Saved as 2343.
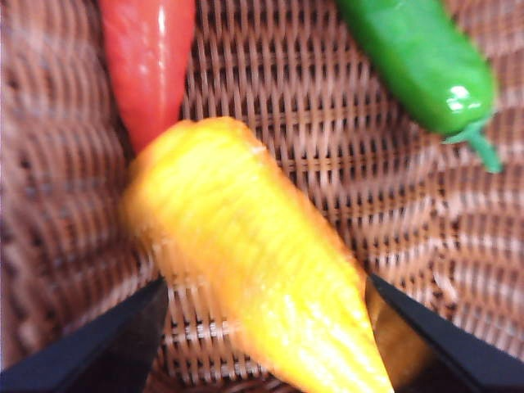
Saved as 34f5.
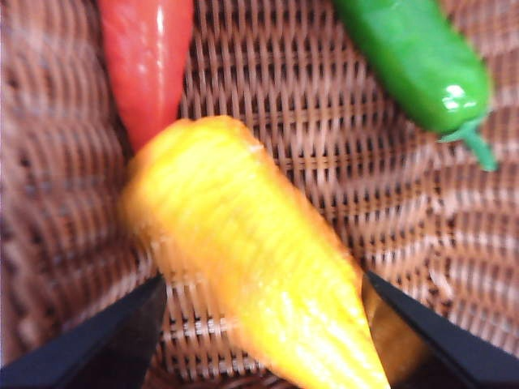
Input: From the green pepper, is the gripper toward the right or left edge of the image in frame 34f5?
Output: left
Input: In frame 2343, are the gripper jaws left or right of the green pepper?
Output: left
